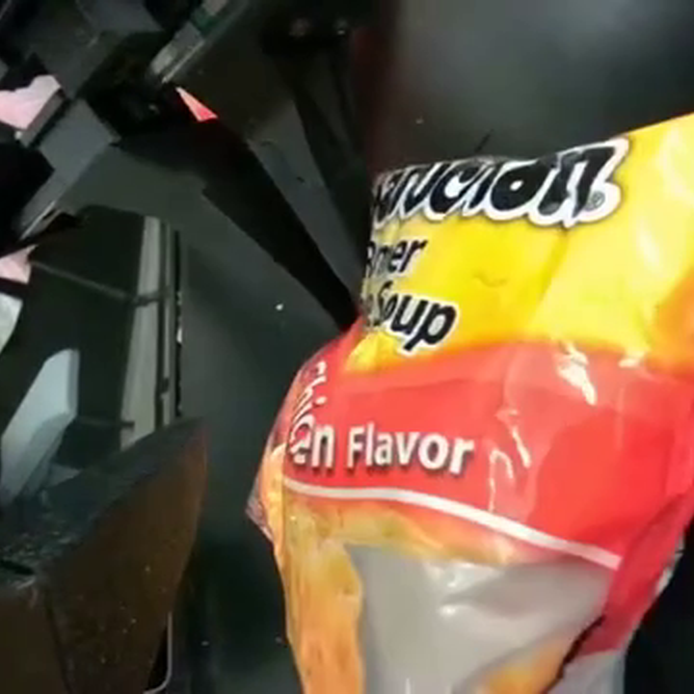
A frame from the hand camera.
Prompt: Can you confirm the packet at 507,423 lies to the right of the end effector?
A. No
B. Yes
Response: B

